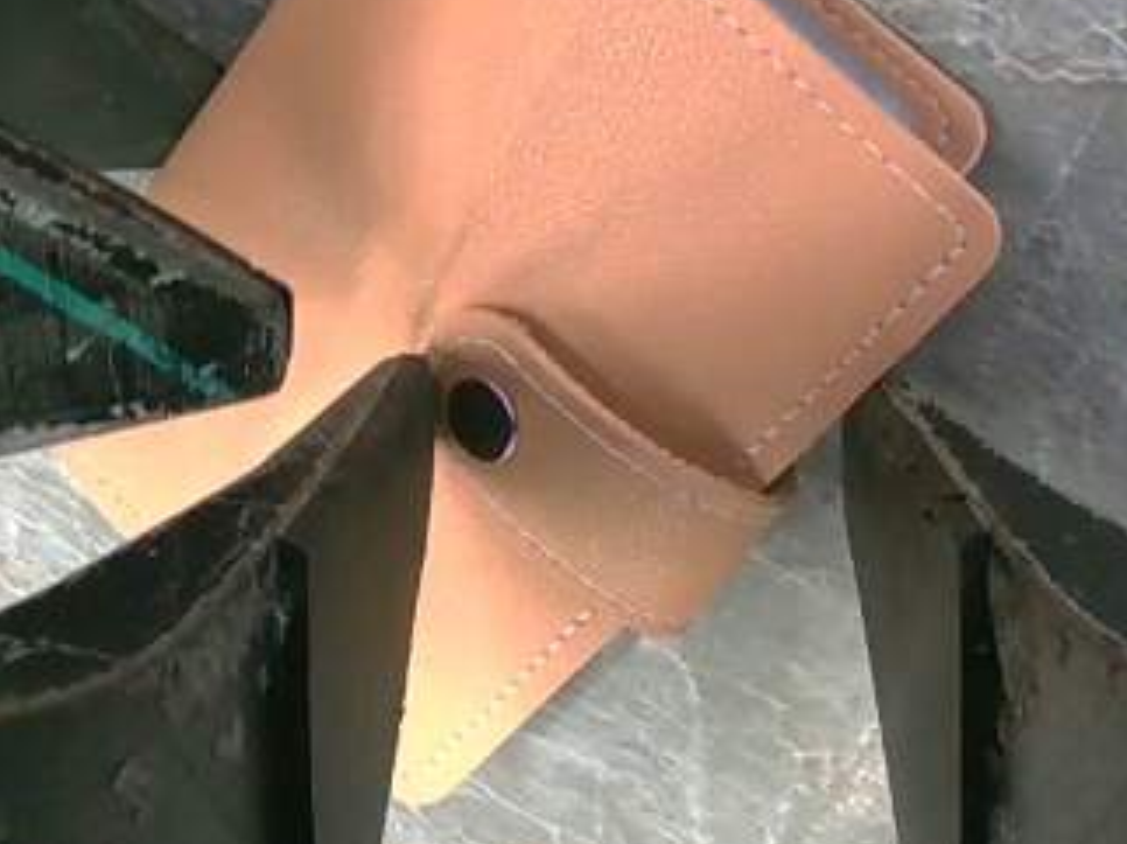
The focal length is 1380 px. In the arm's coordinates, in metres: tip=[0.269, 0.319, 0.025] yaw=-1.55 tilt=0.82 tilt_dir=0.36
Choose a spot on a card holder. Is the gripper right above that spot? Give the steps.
Card holder: pixel (561, 138)
Going straight down, the gripper lands at: (632, 391)
Offset right in the image ≈ -0.004 m
Offset up in the image ≈ 0.028 m
Image right, in the arm's axes = (cos(yaw), sin(yaw)) = (cos(-1.55), sin(-1.55)) = (0.021, -1.000)
Image up, in the arm's axes = (-sin(yaw), cos(yaw)) = (1.000, 0.021)
Move = offset right × image right + offset up × image up = -0.004 × (0.021, -1.000) + 0.028 × (1.000, 0.021) = (0.028, 0.005) m
Goal = tip + move = (0.269, 0.319) + (0.028, 0.005) = (0.297, 0.324) m
Distance to move = √(0.028² + 0.005²) = 0.028 m
Lined up (within 0.02 m)? 0.028 ≥ 0.02, so no
